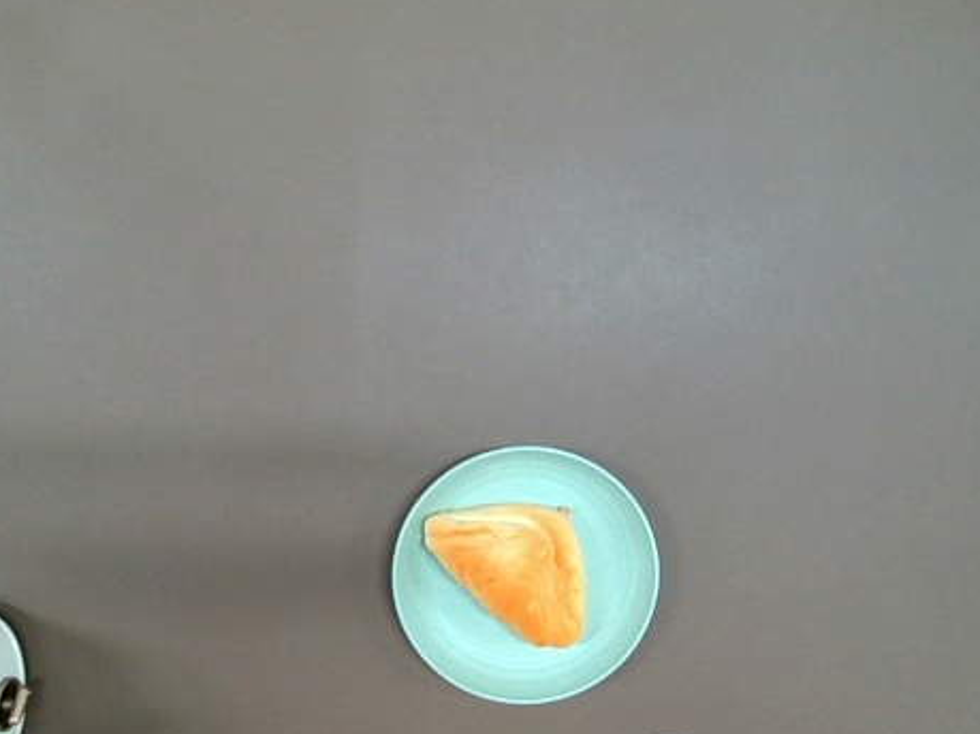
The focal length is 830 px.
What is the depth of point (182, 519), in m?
0.63
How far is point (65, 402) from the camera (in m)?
0.61
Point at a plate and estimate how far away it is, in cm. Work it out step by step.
Location: (462, 643)
Endpoints: (433, 667), (619, 482)
Span in the image = √((619 − 433)² + (667 − 482)²) = 262 px
True span ≈ 19.9 cm
Distance = focal length × true span / span in the image = 830 × 19.9 / 262 = 63.0 cm
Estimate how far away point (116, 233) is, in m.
0.60
